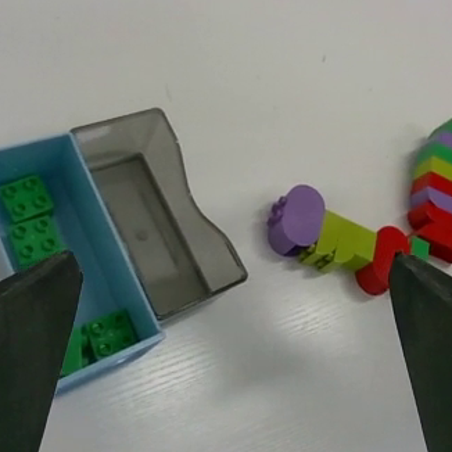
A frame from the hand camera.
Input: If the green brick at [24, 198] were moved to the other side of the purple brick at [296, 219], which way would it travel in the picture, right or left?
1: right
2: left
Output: 1: right
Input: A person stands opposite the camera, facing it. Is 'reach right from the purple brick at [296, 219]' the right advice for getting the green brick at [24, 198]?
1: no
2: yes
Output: 2: yes
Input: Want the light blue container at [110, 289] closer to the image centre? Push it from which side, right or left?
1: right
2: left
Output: 2: left
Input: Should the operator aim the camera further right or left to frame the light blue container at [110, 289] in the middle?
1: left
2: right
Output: 1: left
